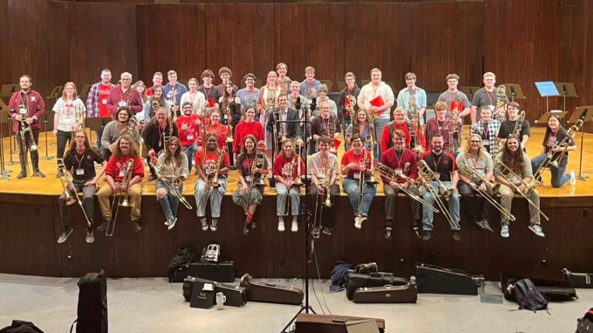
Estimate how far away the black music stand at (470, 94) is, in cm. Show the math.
Endpoints: (458, 87), (479, 87)
Actual span: about 37.4 cm
Apparent span = 479 - 458 = 21 px
Focal length: about 750 px
Distance = focal length * actual span / apparent span = 750 * 37.4 / 21 = 1335.7 cm
